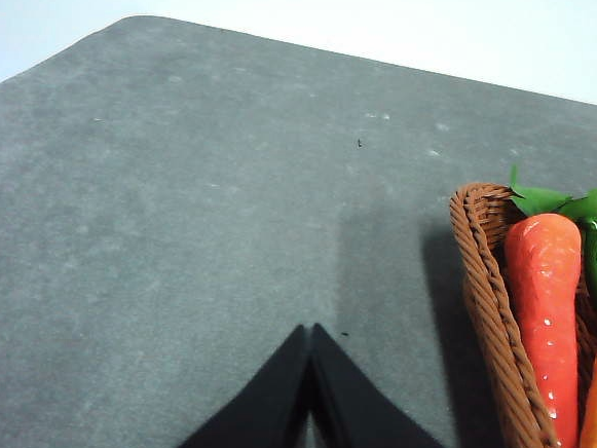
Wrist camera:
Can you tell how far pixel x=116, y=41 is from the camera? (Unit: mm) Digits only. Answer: 597
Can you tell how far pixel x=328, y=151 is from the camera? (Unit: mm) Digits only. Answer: 451
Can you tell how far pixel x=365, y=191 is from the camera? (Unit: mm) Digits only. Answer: 403
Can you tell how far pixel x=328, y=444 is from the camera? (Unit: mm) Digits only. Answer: 89
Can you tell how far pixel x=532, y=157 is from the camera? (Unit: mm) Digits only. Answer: 509
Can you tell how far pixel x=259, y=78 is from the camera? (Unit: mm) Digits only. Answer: 573
